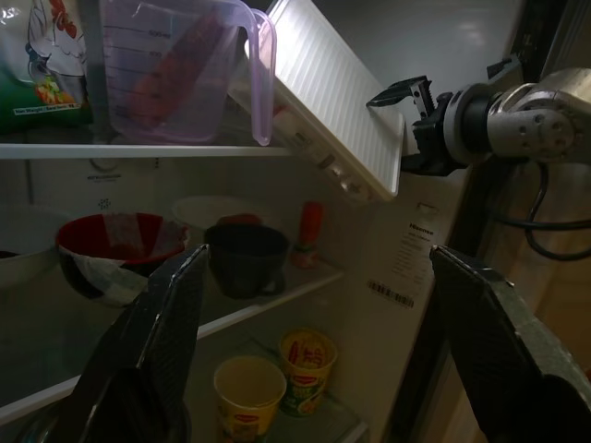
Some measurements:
Operator: Tell me which of the spot at column 220, row 131 and the purple measuring jug at column 186, row 65 is more distant from the lens.
Robot: the spot at column 220, row 131
Operator: How far away does the spot at column 188, row 216 sit from the point where this was shot (inches)?
Robot: approx. 21 inches
Operator: How much further from the lens than the spot at column 100, row 238 is the spot at column 322, row 421 (inches)?
Robot: approx. 5 inches
